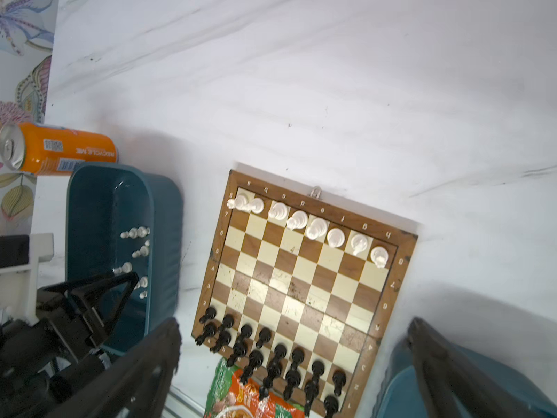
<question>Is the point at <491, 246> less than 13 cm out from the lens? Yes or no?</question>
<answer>no</answer>
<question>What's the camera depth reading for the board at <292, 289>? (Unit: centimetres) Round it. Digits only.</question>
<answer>30</answer>
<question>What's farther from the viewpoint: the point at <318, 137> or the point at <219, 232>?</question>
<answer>point at <219, 232></answer>
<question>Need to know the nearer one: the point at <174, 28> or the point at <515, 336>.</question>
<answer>point at <515, 336></answer>
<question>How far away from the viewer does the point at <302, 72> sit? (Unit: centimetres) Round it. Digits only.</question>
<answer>29</answer>
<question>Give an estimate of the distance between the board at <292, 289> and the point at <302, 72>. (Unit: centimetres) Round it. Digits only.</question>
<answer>26</answer>
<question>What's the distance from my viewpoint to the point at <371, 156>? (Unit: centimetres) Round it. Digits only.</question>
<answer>26</answer>
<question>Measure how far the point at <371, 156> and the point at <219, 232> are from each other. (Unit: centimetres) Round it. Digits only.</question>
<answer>22</answer>
